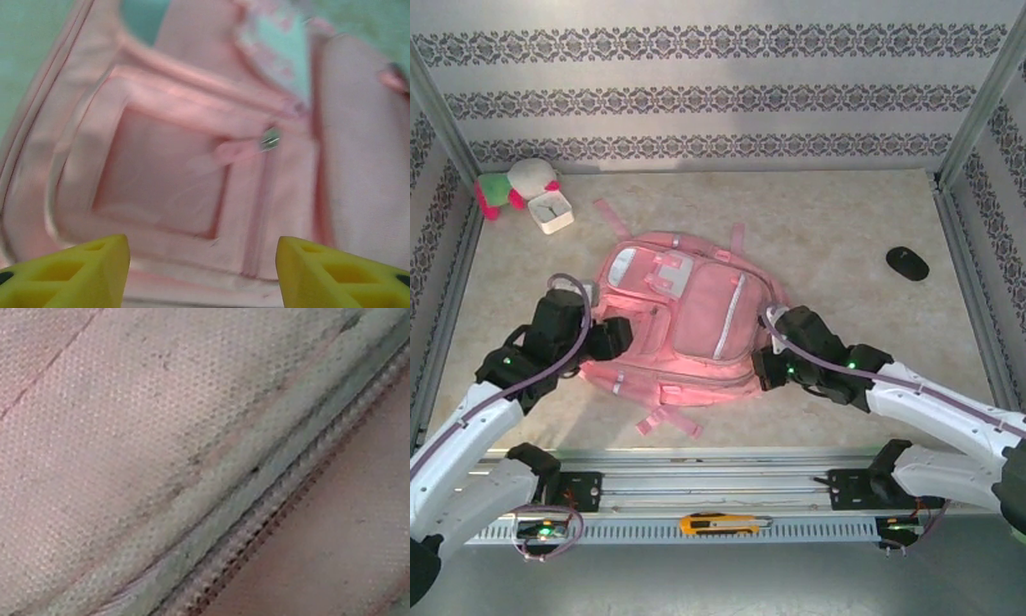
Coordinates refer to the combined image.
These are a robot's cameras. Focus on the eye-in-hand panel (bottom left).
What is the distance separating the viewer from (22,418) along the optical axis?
0.09 meters

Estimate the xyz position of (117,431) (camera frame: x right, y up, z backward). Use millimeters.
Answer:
(-13, 4, -92)

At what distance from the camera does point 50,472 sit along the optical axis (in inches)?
3.60

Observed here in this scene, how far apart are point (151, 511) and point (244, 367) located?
25 millimetres

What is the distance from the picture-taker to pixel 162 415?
92 millimetres

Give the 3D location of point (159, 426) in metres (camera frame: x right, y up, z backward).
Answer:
(-0.007, 0.005, -0.091)

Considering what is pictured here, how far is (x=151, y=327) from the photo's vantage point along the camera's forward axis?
0.306ft

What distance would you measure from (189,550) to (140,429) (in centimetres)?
1.9

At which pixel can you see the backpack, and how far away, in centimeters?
[84, 383], 9.3 centimeters

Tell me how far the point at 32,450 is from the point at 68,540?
0.01m

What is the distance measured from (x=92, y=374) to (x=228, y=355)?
20 mm

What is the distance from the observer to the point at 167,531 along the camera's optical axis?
0.286 ft

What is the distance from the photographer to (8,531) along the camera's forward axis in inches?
3.56

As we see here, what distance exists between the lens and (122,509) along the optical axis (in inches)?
3.53

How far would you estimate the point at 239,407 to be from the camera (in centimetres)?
9.1
